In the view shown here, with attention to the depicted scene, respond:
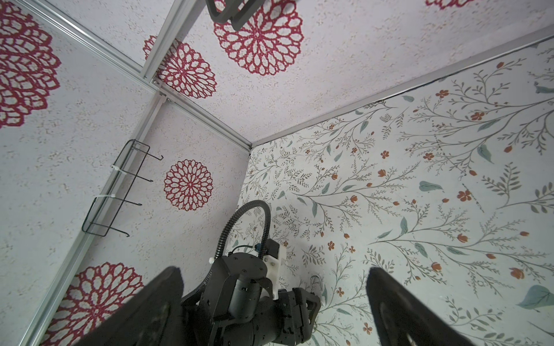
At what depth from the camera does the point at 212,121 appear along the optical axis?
0.758 meters

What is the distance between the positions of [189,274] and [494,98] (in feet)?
2.784

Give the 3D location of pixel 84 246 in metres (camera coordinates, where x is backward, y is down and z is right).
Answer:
(-0.458, 0.174, -0.453)

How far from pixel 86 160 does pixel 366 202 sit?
692mm

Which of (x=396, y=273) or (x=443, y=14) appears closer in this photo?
(x=396, y=273)

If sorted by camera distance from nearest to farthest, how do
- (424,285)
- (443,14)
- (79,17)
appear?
(424,285), (443,14), (79,17)

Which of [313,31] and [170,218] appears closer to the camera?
[313,31]

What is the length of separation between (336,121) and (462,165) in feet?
0.958

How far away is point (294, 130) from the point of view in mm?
672

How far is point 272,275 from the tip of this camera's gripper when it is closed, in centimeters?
27.4

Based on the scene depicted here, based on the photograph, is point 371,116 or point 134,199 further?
point 134,199

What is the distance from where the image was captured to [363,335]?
0.316m

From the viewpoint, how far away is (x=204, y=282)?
0.257 m

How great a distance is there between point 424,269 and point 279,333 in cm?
23.9

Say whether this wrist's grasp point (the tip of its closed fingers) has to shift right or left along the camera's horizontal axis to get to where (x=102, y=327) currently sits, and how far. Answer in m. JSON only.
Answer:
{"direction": "left", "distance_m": 0.053}

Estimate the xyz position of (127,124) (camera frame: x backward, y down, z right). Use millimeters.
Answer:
(-576, -123, -441)

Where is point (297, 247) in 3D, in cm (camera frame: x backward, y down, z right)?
(-47.1, 18.0, 5.3)

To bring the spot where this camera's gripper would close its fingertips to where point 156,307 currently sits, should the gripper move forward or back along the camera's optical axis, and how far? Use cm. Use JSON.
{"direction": "back", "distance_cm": 1.7}

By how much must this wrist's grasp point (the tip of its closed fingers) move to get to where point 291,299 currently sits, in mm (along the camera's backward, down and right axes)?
(-209, 141, 26)

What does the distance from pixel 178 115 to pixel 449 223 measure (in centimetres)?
77.5

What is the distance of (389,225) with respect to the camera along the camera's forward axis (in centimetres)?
35.1

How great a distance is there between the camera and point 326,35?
0.418 m

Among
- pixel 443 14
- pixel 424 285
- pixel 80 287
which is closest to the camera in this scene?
pixel 424 285

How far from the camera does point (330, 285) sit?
0.383m

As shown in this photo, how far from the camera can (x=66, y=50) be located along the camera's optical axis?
0.504 metres

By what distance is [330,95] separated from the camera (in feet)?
1.810

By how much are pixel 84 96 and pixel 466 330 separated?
88.4cm
